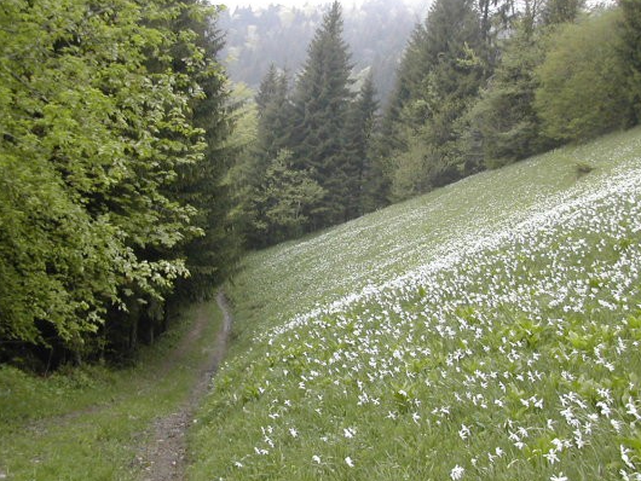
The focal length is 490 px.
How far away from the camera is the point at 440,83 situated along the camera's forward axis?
57969mm

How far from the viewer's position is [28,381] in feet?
44.2

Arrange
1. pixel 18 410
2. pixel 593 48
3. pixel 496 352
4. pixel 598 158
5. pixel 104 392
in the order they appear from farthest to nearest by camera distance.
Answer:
pixel 593 48 > pixel 598 158 > pixel 104 392 > pixel 18 410 > pixel 496 352

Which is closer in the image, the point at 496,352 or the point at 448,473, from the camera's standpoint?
the point at 448,473

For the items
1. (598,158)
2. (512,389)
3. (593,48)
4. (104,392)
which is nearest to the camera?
(512,389)

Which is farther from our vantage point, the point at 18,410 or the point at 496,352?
the point at 18,410

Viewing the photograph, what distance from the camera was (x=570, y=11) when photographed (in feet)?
156

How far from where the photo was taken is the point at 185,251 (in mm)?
20950

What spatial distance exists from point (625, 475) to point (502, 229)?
16310mm

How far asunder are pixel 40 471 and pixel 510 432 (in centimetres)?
833

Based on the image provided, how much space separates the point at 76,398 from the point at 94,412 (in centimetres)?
122

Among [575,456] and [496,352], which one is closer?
[575,456]

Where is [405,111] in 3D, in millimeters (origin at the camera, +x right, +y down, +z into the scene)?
(10692, -16191, 61248)

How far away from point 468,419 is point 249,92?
55.2 meters

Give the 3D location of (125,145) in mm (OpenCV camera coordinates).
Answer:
(-3574, -1738, 8816)

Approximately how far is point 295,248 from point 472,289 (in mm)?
38381

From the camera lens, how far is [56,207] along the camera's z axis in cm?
804

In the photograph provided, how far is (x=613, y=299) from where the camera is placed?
7010 mm

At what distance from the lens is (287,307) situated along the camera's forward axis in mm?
22919

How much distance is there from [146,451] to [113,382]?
261 inches

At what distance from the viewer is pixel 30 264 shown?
440 inches

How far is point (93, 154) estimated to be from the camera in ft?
28.2

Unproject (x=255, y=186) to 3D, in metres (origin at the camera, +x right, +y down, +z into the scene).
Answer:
(-8.66, -7.20, 64.76)
